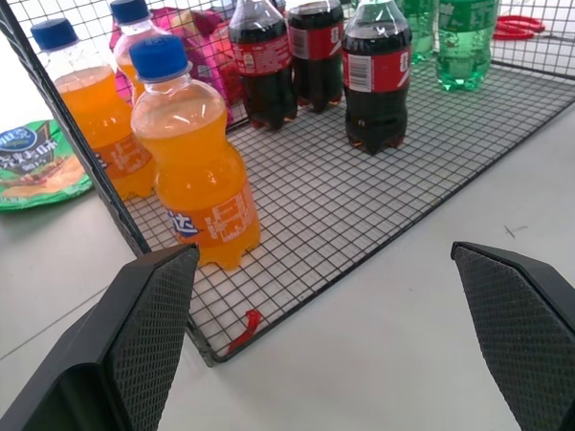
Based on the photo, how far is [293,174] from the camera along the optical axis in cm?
36.9

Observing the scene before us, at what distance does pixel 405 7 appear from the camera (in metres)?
0.459

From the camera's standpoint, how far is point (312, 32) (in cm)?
38.6

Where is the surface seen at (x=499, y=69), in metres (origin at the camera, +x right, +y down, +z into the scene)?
(0.273, -0.189, 0.476)

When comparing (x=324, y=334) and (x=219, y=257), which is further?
(x=219, y=257)

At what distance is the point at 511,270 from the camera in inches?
3.04

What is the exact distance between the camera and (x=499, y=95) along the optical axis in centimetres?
42.7

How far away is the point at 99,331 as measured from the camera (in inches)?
2.46

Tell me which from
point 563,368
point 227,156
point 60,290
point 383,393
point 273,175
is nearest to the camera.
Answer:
point 563,368

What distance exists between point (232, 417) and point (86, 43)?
306 millimetres

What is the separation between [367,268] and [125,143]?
0.240 meters

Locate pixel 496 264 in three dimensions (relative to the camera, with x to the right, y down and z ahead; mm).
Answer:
(47, 11, 83)

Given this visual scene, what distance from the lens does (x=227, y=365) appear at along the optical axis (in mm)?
225

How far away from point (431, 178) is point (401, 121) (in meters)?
0.064

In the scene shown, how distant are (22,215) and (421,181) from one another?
1.317 ft

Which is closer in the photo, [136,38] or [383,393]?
[383,393]

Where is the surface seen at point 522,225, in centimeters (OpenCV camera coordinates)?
(17.4, 0.7, 27.3)

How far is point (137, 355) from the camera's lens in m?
0.066

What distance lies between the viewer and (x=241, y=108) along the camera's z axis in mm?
472

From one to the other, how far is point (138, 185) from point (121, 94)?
90mm

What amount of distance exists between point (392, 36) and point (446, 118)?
14.1 centimetres

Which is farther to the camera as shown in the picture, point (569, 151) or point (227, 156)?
point (569, 151)

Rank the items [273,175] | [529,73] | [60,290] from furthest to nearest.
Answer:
[529,73]
[273,175]
[60,290]
